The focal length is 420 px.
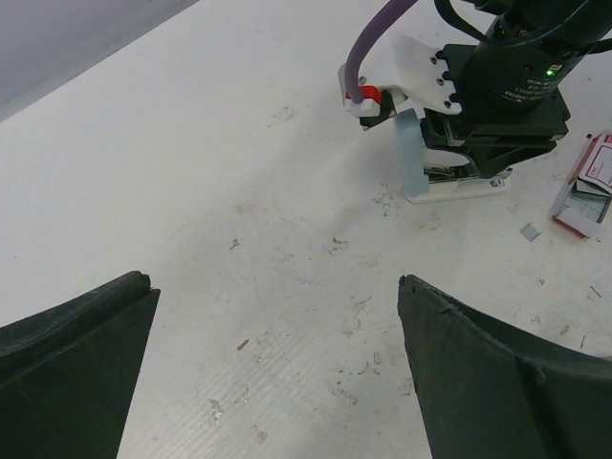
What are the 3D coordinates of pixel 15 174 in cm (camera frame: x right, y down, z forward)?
(-29.5, -5.6, 40.5)

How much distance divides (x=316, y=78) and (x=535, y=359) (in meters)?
0.446

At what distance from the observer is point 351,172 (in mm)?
425

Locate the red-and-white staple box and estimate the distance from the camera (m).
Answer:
(600, 174), 0.414 m

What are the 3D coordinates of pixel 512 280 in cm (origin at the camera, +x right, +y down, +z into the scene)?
(18.8, 4.7, 38.3)

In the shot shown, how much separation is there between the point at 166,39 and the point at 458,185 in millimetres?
376

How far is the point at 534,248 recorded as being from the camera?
0.398 m

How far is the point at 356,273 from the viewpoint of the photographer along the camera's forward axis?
14.93 inches

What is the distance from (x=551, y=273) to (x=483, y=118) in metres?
0.190

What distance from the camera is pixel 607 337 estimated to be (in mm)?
365

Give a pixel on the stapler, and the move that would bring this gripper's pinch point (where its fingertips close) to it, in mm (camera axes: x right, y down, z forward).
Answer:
(458, 191), offset (160, -56, 262)

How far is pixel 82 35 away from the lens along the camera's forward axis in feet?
1.574

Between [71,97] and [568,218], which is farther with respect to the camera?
[71,97]

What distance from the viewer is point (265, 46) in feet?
1.619

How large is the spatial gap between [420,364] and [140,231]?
0.325 metres

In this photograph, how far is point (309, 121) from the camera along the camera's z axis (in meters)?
0.449

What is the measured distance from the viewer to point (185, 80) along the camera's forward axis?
465mm

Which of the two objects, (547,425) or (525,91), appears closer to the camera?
(547,425)

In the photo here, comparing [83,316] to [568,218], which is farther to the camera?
[568,218]
